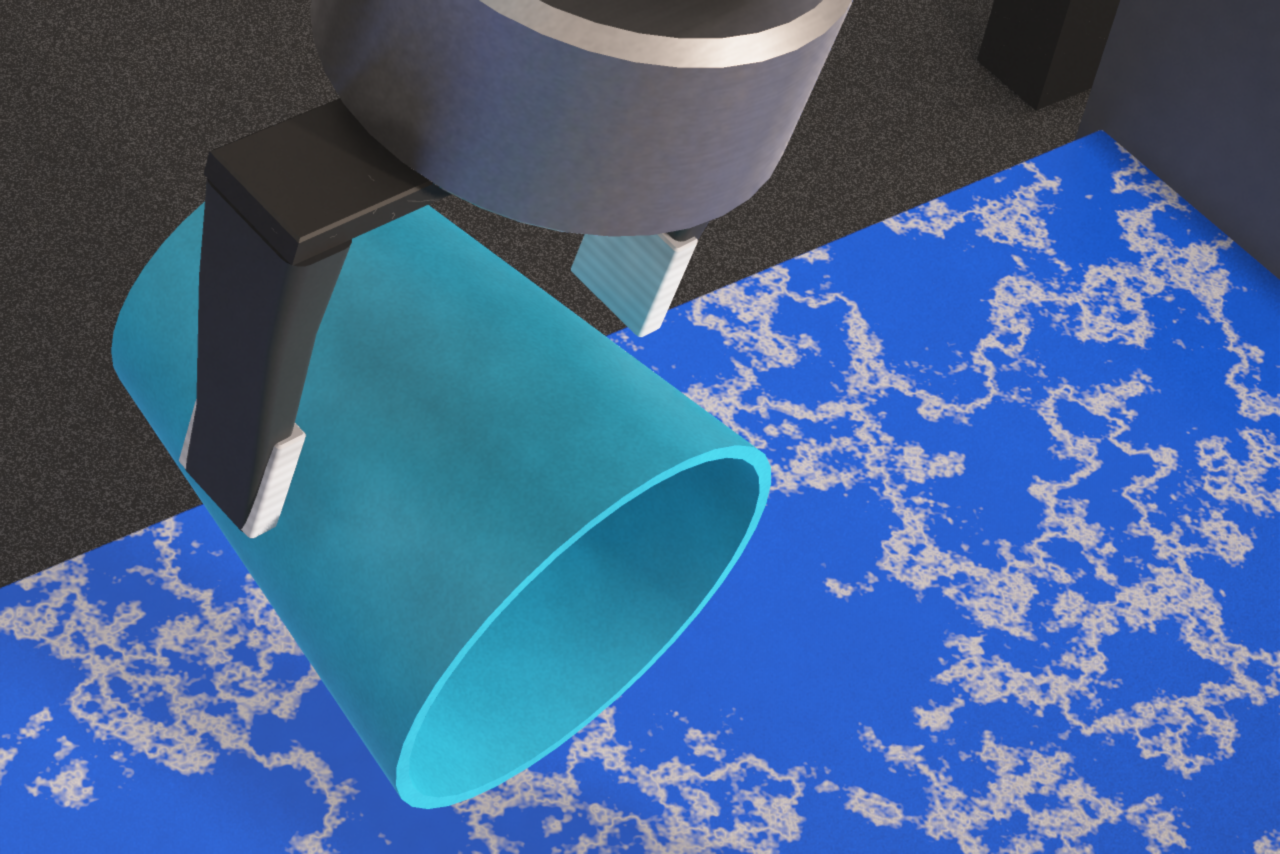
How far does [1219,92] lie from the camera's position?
1.201 meters

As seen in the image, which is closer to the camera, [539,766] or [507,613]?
[507,613]

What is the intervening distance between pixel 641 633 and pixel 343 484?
0.292 ft

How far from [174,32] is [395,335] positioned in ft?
5.653

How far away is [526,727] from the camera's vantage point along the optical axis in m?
0.581

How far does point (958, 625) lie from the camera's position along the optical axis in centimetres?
104.9

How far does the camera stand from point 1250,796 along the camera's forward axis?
1013 millimetres

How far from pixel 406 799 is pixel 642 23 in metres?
0.168

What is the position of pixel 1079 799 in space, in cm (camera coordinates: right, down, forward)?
(14.8, 12.6, 100.1)

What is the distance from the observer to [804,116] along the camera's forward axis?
2.246m

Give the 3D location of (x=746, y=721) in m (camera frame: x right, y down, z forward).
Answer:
(0.036, 0.099, 1.003)

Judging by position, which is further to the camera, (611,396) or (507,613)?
(507,613)

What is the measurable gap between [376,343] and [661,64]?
110mm

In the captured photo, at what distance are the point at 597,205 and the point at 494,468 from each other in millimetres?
69

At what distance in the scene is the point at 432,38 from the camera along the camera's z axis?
0.447m

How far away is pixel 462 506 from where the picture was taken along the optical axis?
1.679 ft

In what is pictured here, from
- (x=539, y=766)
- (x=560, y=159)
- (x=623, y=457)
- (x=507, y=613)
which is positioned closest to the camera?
(x=560, y=159)

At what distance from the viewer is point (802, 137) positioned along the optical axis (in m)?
2.228

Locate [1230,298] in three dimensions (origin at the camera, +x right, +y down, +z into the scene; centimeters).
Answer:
(23.8, -5.2, 119.8)

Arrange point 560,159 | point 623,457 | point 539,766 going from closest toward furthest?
1. point 560,159
2. point 623,457
3. point 539,766

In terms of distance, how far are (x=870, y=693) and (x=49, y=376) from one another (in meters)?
1.033

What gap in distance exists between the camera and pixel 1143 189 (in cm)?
124.0

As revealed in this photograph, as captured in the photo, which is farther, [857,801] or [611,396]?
[857,801]
